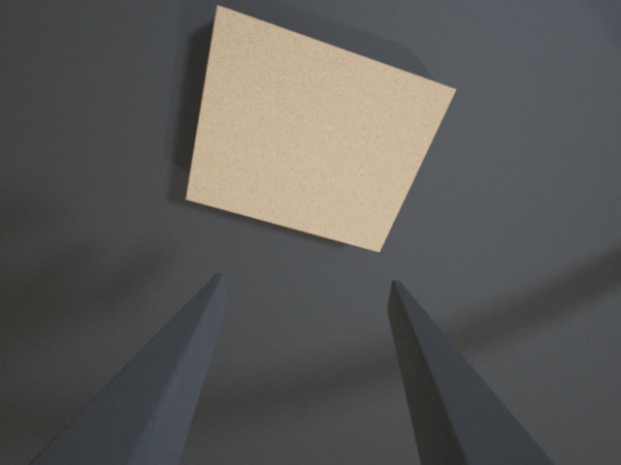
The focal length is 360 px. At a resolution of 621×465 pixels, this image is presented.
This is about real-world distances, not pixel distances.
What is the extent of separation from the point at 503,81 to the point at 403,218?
16.0 cm

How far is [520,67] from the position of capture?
0.33m

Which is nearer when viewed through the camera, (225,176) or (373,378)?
(225,176)

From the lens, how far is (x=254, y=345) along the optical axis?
497 millimetres

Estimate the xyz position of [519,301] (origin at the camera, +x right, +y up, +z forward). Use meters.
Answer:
(0.264, -0.088, 0.461)

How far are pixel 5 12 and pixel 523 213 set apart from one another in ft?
1.74

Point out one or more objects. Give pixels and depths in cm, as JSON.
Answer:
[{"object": "box", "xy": [309, 132], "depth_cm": 30.7}]

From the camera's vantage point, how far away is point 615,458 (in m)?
0.62

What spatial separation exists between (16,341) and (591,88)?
73.5 cm

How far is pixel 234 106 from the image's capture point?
297 mm

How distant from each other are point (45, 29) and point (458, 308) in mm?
523

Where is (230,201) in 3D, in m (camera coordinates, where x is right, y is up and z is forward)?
(-0.074, 0.028, 0.338)

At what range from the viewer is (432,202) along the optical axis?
0.40 m

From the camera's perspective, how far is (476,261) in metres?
0.43

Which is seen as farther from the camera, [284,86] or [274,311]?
[274,311]

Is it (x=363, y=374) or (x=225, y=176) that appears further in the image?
(x=363, y=374)

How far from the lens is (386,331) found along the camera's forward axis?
0.48m

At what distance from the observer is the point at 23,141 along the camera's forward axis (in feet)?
1.20
